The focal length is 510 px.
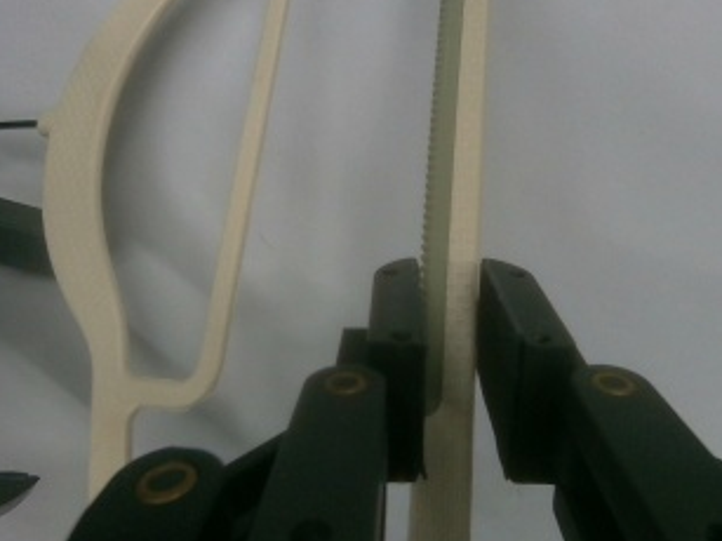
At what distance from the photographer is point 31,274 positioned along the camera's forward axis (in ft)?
0.571

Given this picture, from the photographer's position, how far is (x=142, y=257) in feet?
0.560

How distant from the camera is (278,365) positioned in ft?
0.533

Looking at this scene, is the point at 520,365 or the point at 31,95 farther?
the point at 31,95

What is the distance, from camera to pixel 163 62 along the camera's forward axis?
0.174m

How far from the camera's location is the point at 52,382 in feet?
0.563

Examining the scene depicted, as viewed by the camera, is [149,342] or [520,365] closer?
[520,365]

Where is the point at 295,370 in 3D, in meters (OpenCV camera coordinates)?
(-0.020, 0.031, 0.162)

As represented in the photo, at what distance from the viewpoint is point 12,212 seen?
14.7 cm

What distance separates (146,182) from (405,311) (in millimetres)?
124

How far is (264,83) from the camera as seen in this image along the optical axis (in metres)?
0.168

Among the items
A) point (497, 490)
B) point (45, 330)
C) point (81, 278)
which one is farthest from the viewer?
point (45, 330)

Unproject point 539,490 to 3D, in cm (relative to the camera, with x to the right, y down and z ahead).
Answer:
(5.4, 6.6, 15.0)

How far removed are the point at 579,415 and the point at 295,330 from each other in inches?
4.32

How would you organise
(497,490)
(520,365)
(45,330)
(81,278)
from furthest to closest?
(45,330)
(497,490)
(81,278)
(520,365)

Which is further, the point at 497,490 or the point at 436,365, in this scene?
the point at 497,490

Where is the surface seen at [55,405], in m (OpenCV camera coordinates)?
(-0.097, 0.043, 0.171)

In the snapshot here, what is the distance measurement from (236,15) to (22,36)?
0.074 meters

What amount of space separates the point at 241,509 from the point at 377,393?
0.021 m

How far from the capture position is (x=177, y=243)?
0.556 feet

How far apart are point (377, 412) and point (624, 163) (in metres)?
0.132

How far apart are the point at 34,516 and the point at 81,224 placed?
10.9 cm

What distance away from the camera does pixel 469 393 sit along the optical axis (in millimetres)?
87
